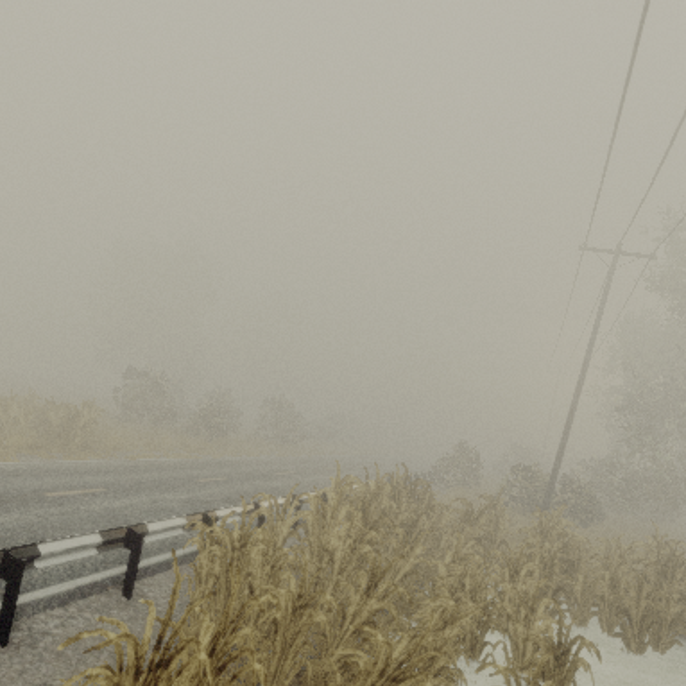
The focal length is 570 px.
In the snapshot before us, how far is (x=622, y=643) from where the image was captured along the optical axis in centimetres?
1131

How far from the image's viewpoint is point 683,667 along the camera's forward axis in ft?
34.8

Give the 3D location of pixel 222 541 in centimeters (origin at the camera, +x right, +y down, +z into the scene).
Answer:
(-144, 238, 666)

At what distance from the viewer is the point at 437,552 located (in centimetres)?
1261

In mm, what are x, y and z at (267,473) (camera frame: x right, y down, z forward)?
(-2937, 5092, 21727)

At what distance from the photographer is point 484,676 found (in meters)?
9.20

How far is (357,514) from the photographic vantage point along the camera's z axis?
8.71 metres

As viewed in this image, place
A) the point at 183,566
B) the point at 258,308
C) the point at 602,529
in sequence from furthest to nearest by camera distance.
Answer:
1. the point at 258,308
2. the point at 602,529
3. the point at 183,566

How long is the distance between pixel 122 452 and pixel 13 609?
17267 millimetres

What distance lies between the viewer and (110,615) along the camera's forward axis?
6.92 m

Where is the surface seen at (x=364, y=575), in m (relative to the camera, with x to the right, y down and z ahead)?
(0.24, 2.80, 6.72)

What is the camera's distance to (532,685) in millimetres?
5924

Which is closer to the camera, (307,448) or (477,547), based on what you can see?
(477,547)

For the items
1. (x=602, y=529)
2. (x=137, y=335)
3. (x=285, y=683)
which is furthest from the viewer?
(x=137, y=335)

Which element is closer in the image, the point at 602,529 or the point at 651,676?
the point at 651,676

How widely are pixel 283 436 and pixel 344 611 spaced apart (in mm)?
32920

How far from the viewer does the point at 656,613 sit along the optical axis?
10.8 metres

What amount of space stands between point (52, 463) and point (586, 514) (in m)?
20.9
